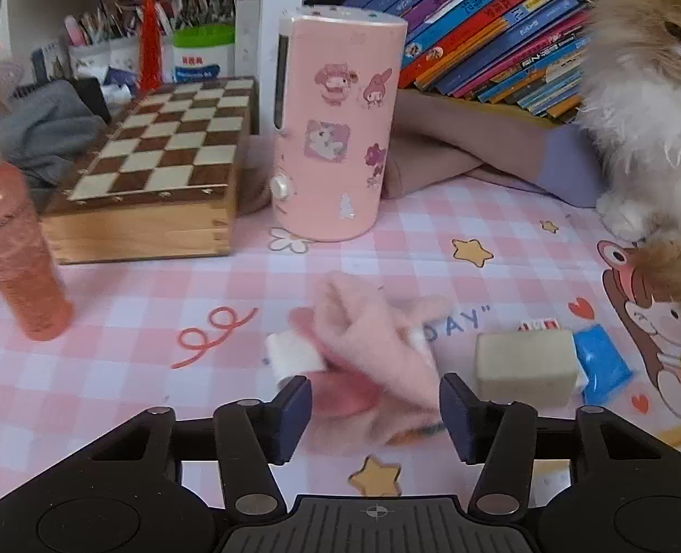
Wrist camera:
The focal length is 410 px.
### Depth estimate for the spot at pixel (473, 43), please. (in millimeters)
The depth is 450 mm.

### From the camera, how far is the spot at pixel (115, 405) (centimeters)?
The depth is 20.1 cm.

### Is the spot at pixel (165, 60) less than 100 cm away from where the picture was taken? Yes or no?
Yes

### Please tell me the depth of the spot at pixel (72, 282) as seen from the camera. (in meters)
Depth: 0.264 m.

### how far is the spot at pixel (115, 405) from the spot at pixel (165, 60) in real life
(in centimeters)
About 46.4 cm apart.

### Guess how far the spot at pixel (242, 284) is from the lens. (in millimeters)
That's 278 mm.

